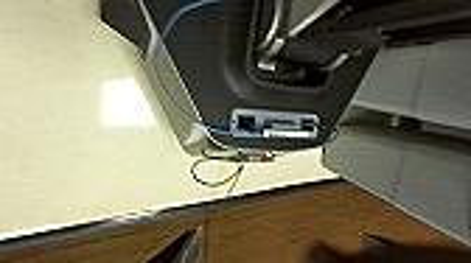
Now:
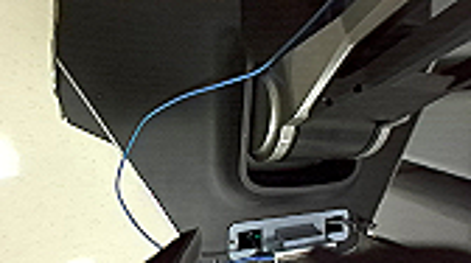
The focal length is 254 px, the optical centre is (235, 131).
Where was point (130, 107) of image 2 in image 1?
[166, 1]
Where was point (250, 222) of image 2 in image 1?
[248, 109]
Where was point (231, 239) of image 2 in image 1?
[233, 119]
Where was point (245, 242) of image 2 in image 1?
[243, 123]
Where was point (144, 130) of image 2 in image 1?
[175, 21]
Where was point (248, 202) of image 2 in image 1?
[247, 92]
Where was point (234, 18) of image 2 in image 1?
out of view
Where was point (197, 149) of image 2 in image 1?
[214, 44]
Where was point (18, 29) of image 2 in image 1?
out of view
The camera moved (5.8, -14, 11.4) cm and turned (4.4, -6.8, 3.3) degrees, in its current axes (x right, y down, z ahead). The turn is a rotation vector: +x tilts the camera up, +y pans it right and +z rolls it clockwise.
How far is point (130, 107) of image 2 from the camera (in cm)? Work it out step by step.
Match in image 1: (166, 1)
Lens distortion: small
Corrected for the turn = (166, 1) rotated by (-4.4, 6.8, -3.3) degrees = (193, 31)
Disparity in y = 31 - 107 = -76 px
Pixels from centre = 31 - 131 = -100 px
Depth = (focal length · move down - pixels from centre · move ahead) / disparity = (254 · (-14) - (-100) · 11.4) / (-76) = (-3556 - (-1140)) / (-76) = -2416 / (-76) = 31.8 cm
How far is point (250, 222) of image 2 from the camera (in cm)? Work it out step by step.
Match in image 1: (248, 109)
Lens distortion: small
Corrected for the turn = (248, 109) rotated by (-4.4, 6.8, -3.3) degrees = (278, 127)
Disparity in y = 127 - 222 = -95 px
Pixels from centre = 127 - 131 = -4 px
Depth = (focal length · move down - pixels from centre · move ahead) / disparity = (254 · (-14) - (-4) · 11.4) / (-95) = (-3556 - (-45.6)) / (-95) = -3510.4 / (-95) = 37.0 cm
